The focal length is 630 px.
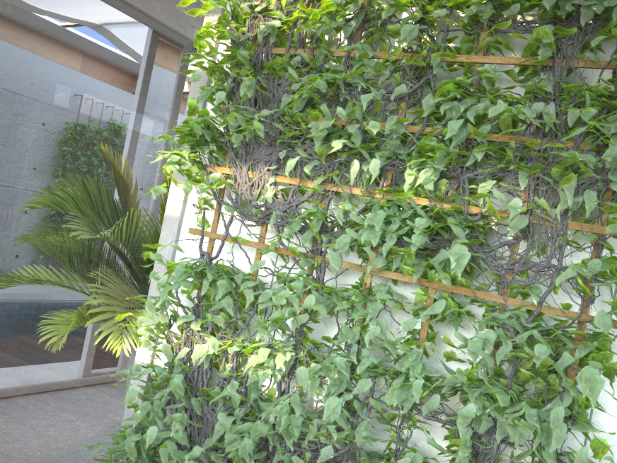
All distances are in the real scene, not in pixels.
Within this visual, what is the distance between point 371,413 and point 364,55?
1094 millimetres

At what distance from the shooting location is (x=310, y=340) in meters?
2.03

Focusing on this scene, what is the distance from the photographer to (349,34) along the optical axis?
6.41 feet

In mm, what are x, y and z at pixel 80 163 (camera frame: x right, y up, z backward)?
(-986, 295, -2732)

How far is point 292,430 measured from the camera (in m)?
1.87

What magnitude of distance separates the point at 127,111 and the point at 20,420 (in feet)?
4.65

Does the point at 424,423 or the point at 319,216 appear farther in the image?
the point at 319,216

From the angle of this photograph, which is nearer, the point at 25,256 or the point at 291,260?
the point at 291,260

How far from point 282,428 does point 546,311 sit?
0.83m

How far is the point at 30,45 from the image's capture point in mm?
2974

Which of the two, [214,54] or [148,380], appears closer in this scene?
[214,54]

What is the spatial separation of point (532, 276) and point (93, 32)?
7.06ft

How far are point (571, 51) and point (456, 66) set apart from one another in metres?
0.33

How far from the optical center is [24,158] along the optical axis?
2912 mm

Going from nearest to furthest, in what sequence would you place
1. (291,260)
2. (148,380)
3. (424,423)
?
(424,423)
(291,260)
(148,380)

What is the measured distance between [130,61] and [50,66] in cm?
50

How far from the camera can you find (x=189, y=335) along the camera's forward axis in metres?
2.15

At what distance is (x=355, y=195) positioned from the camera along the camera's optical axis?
197 centimetres

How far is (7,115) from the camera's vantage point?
3.00m

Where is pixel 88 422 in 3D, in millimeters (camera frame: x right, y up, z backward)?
(-892, -774, -2554)

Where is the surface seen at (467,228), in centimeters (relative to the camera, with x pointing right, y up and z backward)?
(44, 1, -172)

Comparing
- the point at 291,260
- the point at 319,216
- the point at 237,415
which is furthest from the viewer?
the point at 291,260

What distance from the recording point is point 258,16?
2.14 meters
